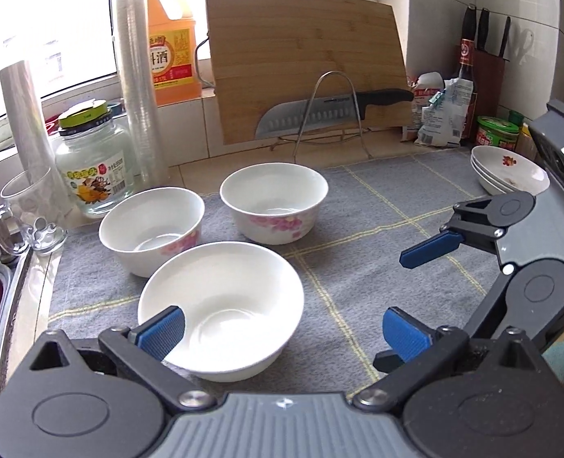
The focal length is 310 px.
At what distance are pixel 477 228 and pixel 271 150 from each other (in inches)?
15.81

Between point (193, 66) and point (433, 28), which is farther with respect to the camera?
point (433, 28)

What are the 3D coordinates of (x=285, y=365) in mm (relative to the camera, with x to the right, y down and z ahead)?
(2, 101, 211)

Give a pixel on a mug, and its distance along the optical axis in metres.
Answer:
[28, 212], 0.273 metres

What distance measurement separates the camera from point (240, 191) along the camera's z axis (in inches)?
13.44

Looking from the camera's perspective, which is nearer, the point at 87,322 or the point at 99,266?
the point at 87,322

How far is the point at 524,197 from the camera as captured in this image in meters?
0.18

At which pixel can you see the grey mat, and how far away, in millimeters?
[370, 216], 364 millimeters

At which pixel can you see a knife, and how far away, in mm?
[321, 116], 449 mm

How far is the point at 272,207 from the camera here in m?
0.37

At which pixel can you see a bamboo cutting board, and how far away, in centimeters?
[304,65], 42.7 centimeters

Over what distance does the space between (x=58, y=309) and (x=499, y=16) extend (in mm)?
988

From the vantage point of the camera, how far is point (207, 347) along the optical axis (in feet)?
0.72

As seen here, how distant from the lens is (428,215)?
369 mm

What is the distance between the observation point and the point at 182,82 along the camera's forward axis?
43.3 cm

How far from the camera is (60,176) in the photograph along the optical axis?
33.0cm

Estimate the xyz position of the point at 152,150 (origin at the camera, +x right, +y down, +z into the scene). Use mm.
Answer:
(-191, -116, 412)

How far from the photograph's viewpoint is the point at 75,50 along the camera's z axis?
0.42 m

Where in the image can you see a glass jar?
(94, 167)

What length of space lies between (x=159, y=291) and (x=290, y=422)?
18.7 centimetres

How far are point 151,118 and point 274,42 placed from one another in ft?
0.70

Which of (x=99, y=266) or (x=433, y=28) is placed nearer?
(x=99, y=266)
